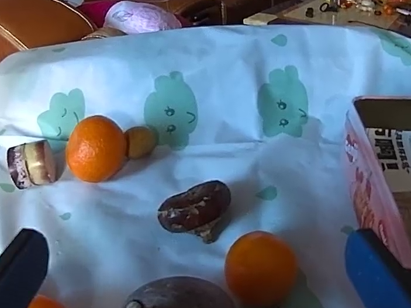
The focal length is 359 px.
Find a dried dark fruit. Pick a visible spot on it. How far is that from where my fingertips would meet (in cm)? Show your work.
Where the fingertips would meet: pixel (194, 223), depth ≈ 13.1 cm
Dried dark fruit: pixel (195, 208), depth ≈ 18.5 cm
Forward = object depth - fingertip depth = 18.5 - 13.1 = 5.4 cm
Right of the fingertips ≈ 0.1 cm
Down from the fingertips ≈ 0.6 cm
Straight-line distance = √(forward² + right² + down²) = √(5.4² + 0.1² + 0.6²) = 5.4 cm
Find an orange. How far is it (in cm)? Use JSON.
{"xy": [260, 270], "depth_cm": 15.0}
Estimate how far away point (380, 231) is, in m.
0.155
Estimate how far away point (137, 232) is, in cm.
20.6
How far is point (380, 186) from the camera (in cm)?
16.2
